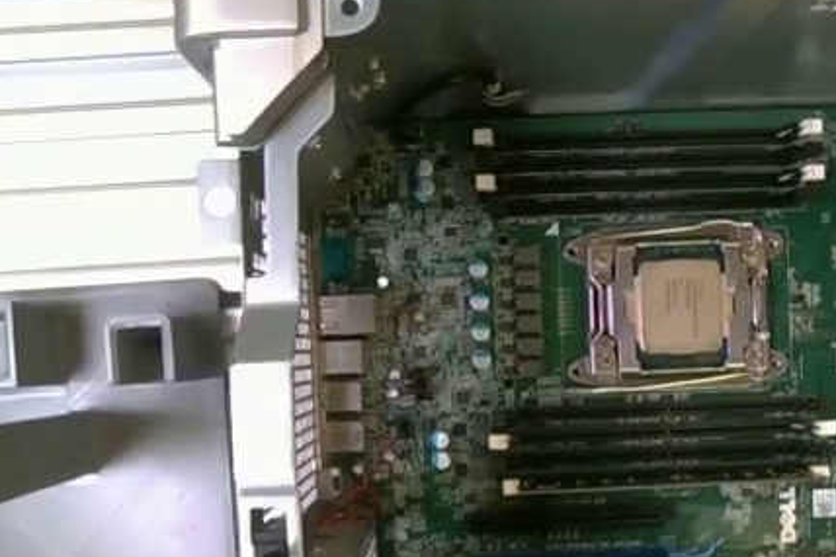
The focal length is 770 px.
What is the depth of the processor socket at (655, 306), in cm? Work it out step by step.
Actual size ≈ 8.3 cm
Edge pixels: (588, 309), (768, 303)
Apparent size = √((768 - 588)² + (309 - 303)²) = 180 px
Distance = focal length × actual size / apparent size = 770 × 8.3 / 180 = 35.5 cm
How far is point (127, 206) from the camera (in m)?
0.378
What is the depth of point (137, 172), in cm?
37.8
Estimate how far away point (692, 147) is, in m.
0.355
